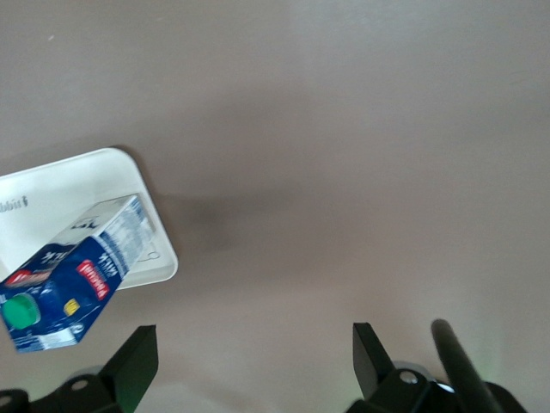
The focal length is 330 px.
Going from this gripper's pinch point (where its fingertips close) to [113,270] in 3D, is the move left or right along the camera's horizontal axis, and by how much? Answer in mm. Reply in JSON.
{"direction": "left", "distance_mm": 182}

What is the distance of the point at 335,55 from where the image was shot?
38.9 centimetres

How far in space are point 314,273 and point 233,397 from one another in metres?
0.338

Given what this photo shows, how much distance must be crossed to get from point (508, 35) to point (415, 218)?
0.784 feet

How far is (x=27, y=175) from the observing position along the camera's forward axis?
47.2 centimetres

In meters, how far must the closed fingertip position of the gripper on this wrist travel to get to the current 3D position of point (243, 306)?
0.407

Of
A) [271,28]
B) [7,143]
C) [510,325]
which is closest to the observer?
[271,28]

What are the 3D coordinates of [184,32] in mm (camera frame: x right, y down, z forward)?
(-109, -206, 388)

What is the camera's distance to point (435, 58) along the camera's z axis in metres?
0.384

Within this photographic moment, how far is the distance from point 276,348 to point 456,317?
1.008ft

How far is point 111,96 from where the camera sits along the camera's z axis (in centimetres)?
42.4

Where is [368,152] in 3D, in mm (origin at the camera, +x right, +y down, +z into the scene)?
(119, -72, 435)

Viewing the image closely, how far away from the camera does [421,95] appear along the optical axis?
15.83 inches

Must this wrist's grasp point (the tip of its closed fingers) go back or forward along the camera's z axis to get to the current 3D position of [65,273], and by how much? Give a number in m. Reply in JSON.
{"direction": "forward", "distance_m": 0.164}

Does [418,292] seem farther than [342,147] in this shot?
Yes

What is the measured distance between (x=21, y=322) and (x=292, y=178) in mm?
335

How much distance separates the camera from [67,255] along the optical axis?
347mm

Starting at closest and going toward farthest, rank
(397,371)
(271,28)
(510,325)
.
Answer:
(397,371) < (271,28) < (510,325)

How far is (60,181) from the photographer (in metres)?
0.473

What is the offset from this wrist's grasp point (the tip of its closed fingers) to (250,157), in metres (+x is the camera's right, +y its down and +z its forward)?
(-0.025, -0.128, 0.283)

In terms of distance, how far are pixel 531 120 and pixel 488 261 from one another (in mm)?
206

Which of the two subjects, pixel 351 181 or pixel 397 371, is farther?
pixel 351 181

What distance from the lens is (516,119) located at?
406 millimetres

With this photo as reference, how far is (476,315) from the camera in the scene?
1.750ft

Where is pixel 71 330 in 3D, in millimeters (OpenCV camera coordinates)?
(-200, 120, 320)

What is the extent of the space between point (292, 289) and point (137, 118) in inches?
13.31

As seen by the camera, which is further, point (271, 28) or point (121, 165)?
point (121, 165)
